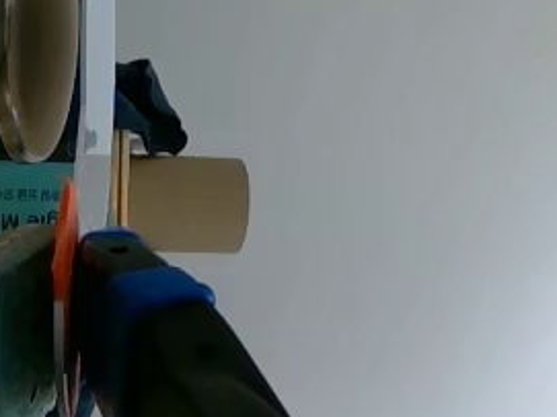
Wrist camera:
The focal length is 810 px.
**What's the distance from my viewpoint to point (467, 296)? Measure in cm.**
140.9 cm.

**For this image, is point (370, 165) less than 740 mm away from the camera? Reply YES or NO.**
NO.

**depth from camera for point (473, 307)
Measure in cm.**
142.4 cm.

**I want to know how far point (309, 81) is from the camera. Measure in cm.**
113.7 cm.

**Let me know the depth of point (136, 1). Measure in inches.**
41.4 in.

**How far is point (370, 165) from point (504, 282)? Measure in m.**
0.334 m.

